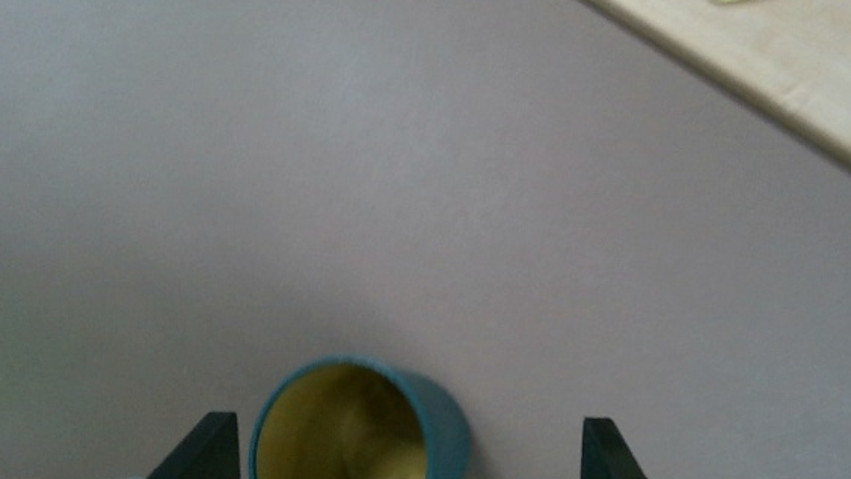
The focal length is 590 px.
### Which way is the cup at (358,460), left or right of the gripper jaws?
Left

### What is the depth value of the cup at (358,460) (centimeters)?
33.2 cm

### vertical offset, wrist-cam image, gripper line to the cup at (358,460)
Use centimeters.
8.5 cm down

